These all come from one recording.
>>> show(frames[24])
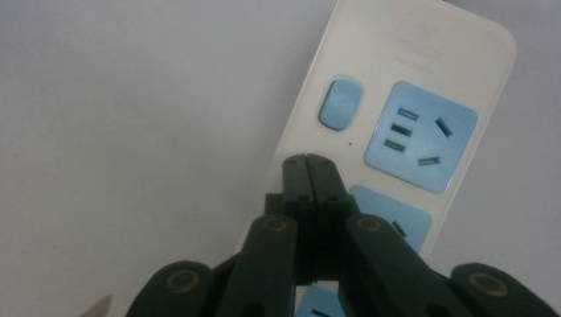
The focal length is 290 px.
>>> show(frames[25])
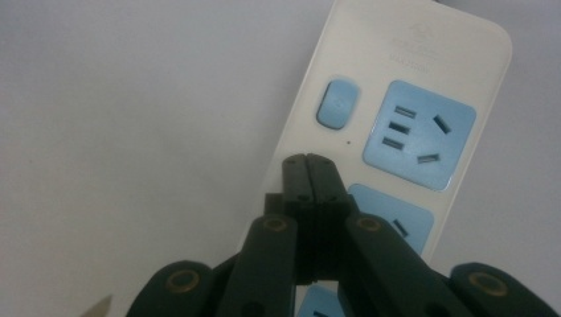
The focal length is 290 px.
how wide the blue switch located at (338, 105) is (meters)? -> 0.012 m
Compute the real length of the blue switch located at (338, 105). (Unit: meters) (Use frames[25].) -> 0.020 m
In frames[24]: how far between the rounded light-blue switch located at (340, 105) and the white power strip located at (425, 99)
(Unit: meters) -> 0.032 m
